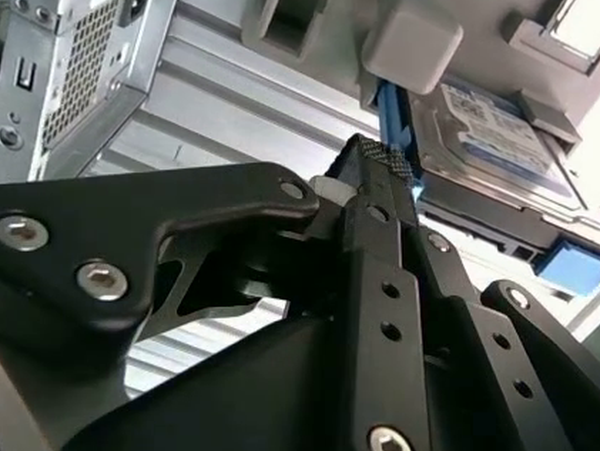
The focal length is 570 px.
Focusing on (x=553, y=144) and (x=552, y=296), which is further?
(x=552, y=296)

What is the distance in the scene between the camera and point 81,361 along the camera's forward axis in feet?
0.233

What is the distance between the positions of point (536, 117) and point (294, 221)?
25.4 cm

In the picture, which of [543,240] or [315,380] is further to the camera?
[543,240]

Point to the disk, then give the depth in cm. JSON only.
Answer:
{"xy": [495, 143], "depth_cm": 26.6}

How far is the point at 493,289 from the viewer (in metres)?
0.116

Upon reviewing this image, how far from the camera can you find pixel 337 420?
0.218 feet

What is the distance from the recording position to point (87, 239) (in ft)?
0.257

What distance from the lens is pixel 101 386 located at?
0.238ft

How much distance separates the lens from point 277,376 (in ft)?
0.252

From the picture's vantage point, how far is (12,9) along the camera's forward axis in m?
0.179

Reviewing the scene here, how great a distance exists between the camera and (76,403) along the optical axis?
69 millimetres

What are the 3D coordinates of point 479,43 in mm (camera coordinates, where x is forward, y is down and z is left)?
(327, -108, -107)

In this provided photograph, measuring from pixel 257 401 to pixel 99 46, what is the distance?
0.251 m

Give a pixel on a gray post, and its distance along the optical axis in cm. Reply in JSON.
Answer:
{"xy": [411, 36], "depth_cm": 19.5}

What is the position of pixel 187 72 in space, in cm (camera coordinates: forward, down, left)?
(36.4, -9.9, 7.2)

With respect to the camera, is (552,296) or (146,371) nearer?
(552,296)

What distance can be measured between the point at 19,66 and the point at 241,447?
0.170 metres

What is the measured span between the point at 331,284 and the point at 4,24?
160 mm
